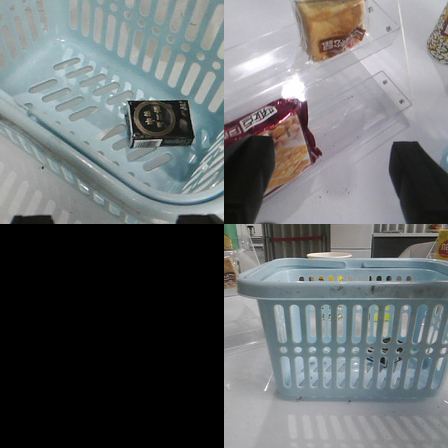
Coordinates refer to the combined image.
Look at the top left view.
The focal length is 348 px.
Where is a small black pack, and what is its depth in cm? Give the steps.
Position in the image: (160, 123)
Endpoints: (127, 124), (191, 123)
Size in pixels = sqrt((191 - 127)^2 + (124 - 123)^2) = 64 px
Actual size ≈ 7.5 cm
Depth = focal length * actual size / size in pixels = 348 * 7.5 / 64 = 40.8 cm
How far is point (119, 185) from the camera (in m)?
0.206
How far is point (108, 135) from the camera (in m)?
0.421
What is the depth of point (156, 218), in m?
0.203
